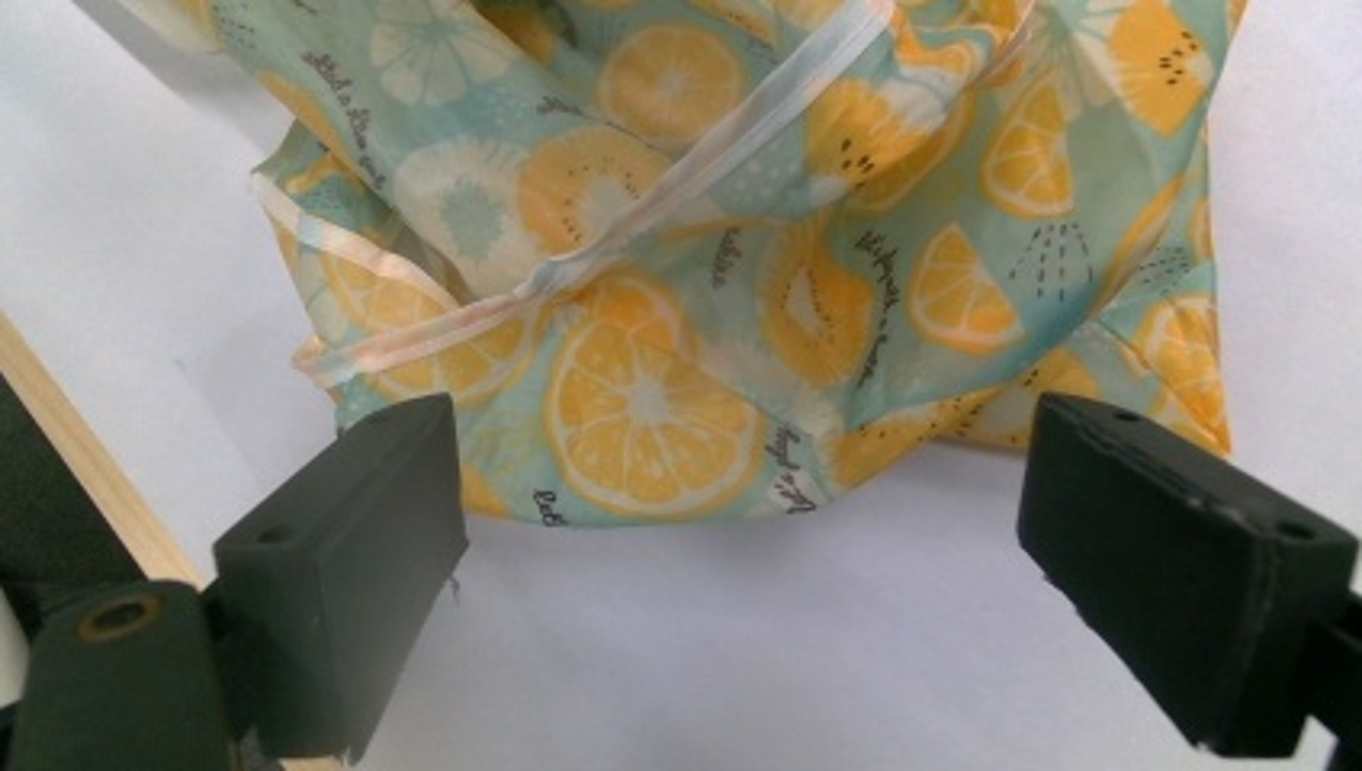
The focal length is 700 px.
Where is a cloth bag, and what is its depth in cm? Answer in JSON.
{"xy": [676, 274], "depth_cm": 16.4}
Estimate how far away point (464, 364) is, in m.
0.173
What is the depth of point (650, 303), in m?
0.165
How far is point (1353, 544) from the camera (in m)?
0.061
